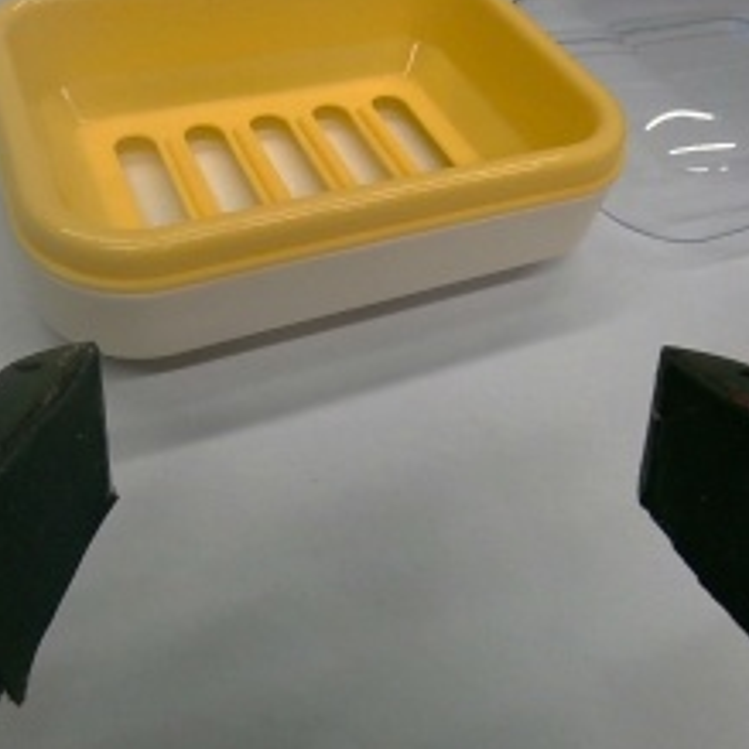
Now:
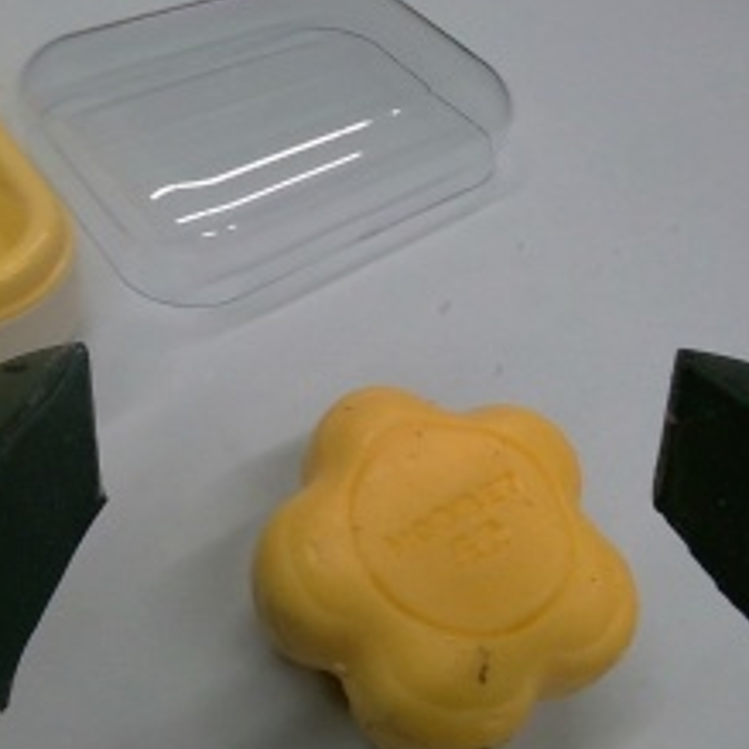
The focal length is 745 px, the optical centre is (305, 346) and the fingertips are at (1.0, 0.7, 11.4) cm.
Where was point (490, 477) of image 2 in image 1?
out of view
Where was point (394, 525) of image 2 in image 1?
out of view
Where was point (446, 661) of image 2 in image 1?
out of view
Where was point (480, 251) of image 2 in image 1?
out of view
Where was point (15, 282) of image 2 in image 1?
[589, 165]
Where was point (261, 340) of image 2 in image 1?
[738, 279]
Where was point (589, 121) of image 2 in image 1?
out of view
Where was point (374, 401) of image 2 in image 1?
out of view
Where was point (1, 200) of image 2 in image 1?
[547, 102]
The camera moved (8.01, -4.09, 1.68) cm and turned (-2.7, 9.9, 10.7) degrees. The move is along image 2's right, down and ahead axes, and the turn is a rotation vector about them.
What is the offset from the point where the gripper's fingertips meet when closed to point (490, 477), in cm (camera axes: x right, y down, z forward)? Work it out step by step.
Same point in image 1: out of view, so can't triangulate
Estimated depth ≈ 12.6 cm
Right of the camera = (x - centre x) * depth / focal length = (490 - 305) * 12.6 / 745 = 3.1 cm
Down from the camera = (y - centre y) * depth / focal length = (477 - 346) * 12.6 / 745 = 2.2 cm
From the fingertips = (right, down, depth) - fingertips = (3.1, 2.2, 12.6) - (1.0, 0.7, 11.4) = (2.1, 1.5, 1.2) cm
If I closed now, would that point be between the fingertips? maybe
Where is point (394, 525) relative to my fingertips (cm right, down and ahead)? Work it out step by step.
Same point in image 1: out of view, so can't triangulate
Estimated depth ≈ 12.0 cm
Right of the camera = (x - centre x) * depth / focal length = (394 - 305) * 12.0 / 745 = 1.4 cm
Down from the camera = (y - centre y) * depth / focal length = (525 - 346) * 12.0 / 745 = 2.9 cm
From the fingertips = (right, down, depth) - fingertips = (1.4, 2.9, 12.0) - (1.0, 0.7, 11.4) = (0.4, 2.2, 0.6) cm
If I closed now, would that point be between the fingertips? no
